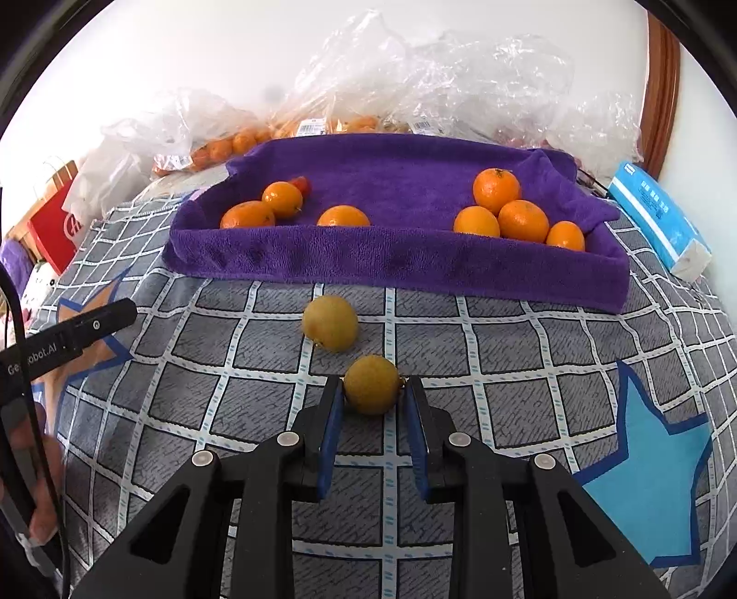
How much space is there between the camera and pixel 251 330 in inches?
5.88

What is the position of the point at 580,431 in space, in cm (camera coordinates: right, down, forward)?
(10.2, 5.8, 10.3)

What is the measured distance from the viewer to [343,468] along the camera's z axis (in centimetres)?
10.1

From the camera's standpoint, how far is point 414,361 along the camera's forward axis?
0.136 meters

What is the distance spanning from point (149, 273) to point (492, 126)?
413 mm

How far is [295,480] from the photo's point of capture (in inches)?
2.52

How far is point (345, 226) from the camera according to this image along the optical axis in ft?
0.486

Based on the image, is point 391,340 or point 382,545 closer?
point 382,545

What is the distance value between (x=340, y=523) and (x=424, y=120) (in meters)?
0.400

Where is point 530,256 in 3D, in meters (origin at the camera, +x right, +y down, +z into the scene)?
(0.088, -0.032, 0.140)

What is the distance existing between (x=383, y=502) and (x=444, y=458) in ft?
0.126

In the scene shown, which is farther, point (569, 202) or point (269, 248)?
point (569, 202)

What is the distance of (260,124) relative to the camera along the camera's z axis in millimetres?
371

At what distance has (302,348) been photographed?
0.142m

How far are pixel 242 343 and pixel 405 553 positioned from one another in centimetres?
12.9

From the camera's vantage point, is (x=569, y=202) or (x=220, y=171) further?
(x=220, y=171)

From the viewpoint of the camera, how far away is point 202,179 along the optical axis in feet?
1.025

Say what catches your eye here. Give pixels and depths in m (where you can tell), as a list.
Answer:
- blue tissue pack [658,221]
- purple towel [396,267]: 0.155 m
